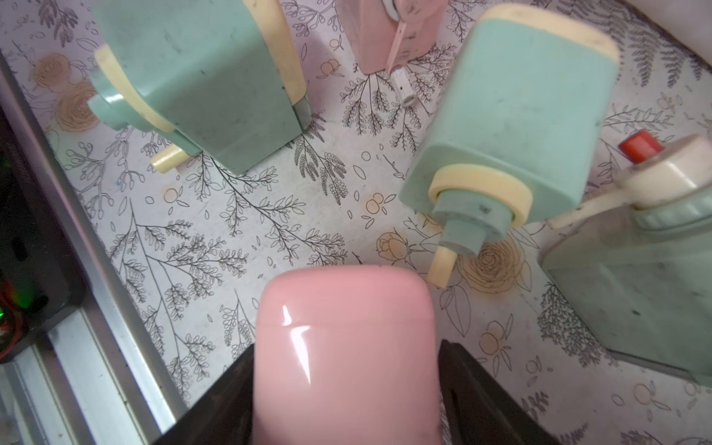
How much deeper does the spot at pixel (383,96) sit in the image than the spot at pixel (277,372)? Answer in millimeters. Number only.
107
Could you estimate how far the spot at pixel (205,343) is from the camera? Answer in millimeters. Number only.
143
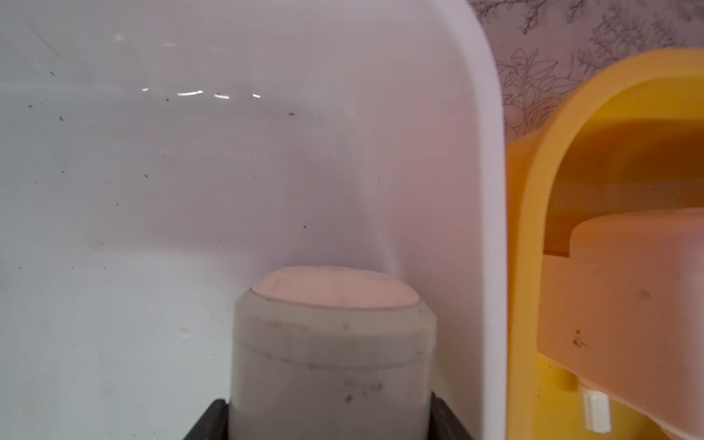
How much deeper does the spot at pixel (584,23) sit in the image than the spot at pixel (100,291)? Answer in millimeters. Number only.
42
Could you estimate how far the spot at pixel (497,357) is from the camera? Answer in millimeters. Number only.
92
